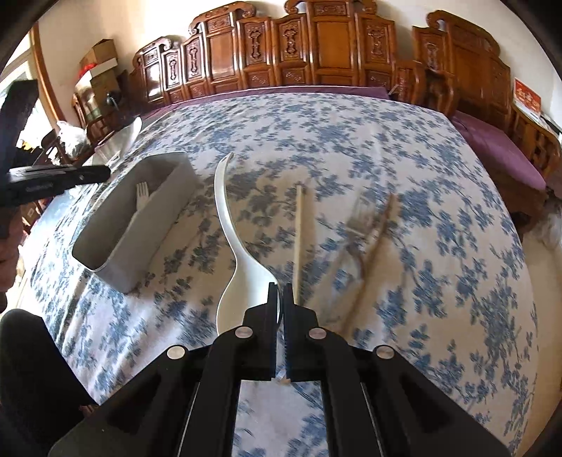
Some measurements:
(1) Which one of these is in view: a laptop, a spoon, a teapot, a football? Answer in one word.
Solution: Spoon
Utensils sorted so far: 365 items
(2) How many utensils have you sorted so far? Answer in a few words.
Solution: 365 items
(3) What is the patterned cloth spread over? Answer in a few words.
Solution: Over the table
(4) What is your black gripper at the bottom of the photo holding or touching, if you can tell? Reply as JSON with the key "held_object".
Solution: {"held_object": "white spoon"}
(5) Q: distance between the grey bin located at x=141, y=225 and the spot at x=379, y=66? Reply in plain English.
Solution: The vector from the grey bin located at x=141, y=225 to the spot at x=379, y=66 has a length of 129.2 centimeters.
